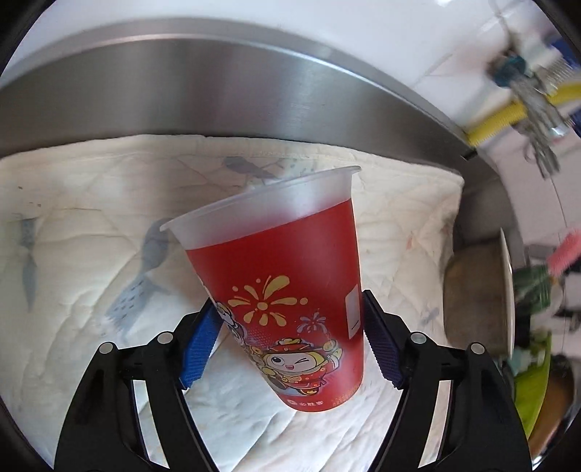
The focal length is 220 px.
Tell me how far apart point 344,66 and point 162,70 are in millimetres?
81

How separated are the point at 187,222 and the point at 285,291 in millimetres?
41

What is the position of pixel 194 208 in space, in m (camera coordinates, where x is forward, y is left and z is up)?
(0.138, 0.065, 0.017)

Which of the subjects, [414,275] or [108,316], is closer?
[108,316]

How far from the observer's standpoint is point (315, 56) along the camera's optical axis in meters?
0.074

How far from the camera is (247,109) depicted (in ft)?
0.313

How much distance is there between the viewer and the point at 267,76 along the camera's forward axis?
0.079 m

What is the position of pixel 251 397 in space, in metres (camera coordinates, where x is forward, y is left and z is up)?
(0.120, 0.027, -0.110)

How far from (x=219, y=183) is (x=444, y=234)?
1.008 feet

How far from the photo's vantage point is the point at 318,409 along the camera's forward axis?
0.307ft

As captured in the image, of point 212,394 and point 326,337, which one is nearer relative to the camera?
point 326,337

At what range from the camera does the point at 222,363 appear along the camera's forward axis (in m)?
0.120

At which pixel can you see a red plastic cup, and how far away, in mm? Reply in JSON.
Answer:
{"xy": [283, 283], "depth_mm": 73}

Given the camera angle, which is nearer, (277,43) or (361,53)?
(277,43)

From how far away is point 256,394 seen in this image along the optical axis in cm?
12.1

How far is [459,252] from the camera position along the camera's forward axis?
0.814 feet

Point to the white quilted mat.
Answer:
(91, 225)

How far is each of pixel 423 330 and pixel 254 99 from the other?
0.871ft

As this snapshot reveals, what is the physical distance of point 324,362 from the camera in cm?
8.4
